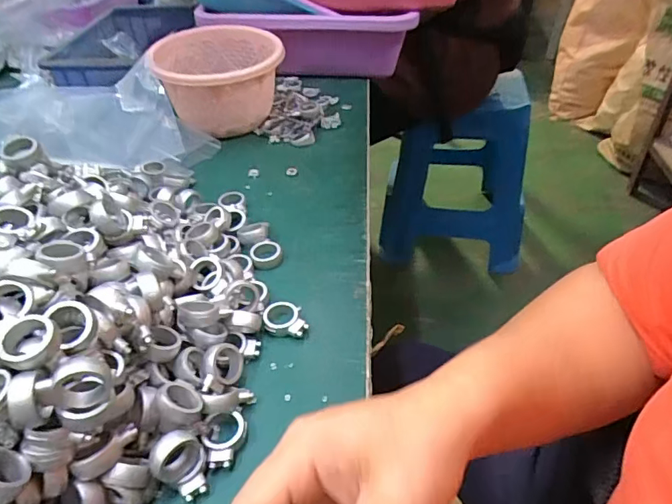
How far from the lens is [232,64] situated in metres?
0.640

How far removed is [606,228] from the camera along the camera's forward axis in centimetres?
143.4

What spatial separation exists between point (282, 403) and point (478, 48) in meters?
0.967

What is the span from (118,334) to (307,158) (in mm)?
315

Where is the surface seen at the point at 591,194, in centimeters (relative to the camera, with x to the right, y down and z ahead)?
(77.8, -17.4, 149.0)

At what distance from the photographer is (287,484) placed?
19.8 cm

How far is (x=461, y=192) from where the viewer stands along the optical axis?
4.945 ft

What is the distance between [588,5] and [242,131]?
4.250ft

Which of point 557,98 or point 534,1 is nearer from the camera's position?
point 534,1

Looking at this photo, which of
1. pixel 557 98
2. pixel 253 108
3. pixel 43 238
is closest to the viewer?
pixel 43 238

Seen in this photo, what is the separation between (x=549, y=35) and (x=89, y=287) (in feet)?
6.047

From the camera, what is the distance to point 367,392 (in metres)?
0.317

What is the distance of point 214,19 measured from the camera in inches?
25.21

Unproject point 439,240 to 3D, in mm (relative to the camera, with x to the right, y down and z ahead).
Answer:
(287, -31, 1355)

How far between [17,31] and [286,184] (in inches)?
24.39

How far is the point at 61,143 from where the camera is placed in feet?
1.763

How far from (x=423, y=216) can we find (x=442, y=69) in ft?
1.514

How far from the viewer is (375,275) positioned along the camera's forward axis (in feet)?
4.553

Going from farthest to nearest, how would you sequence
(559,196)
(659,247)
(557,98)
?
(557,98)
(559,196)
(659,247)

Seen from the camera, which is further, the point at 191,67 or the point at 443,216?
the point at 443,216

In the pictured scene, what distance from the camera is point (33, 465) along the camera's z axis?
234 mm

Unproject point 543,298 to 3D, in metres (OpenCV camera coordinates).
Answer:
(0.135, 0.030, 0.320)

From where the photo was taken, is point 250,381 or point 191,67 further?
point 191,67
